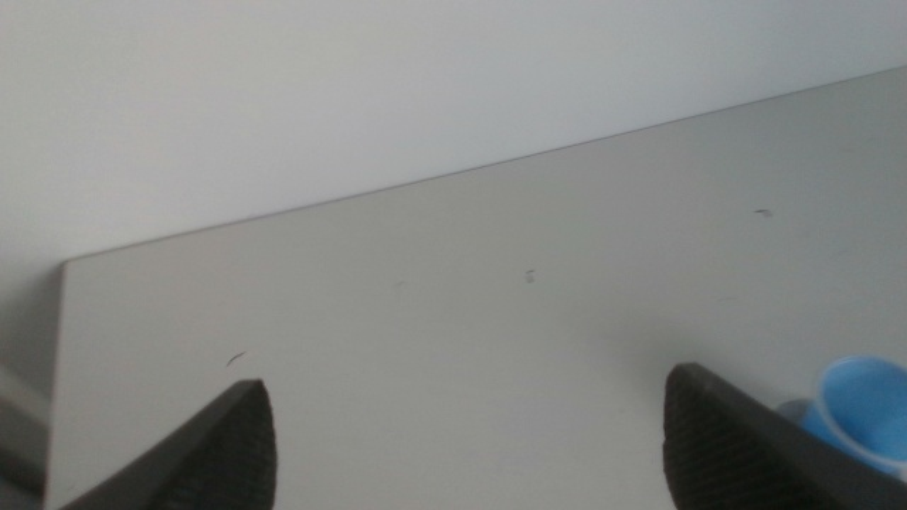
**Question:** What left/right and up/down correction puts the cup at pixel <855, 417> dead ahead of the jaws?
**Answer:** 264 millimeters to the right; 188 millimeters down

**Question:** What forward distance along the tool axis separates the fingertips from the cup at pixel <855, 417>?
**Answer:** Roughly 255 millimeters

